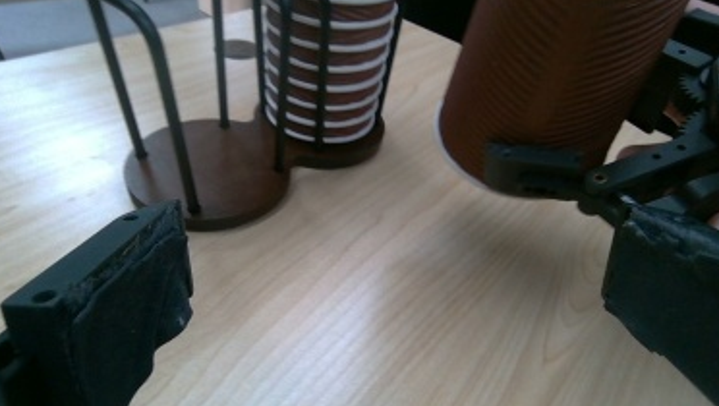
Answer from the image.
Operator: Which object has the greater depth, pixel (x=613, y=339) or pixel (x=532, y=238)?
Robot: pixel (x=532, y=238)
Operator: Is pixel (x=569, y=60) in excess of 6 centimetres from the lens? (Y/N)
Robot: Y
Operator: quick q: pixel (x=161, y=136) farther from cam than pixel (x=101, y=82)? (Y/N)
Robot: N
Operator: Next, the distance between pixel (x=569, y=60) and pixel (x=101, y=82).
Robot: 37 centimetres
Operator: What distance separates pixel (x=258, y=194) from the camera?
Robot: 27 centimetres
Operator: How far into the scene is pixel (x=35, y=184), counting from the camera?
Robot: 26 centimetres
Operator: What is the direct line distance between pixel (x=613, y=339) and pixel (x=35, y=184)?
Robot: 36 centimetres
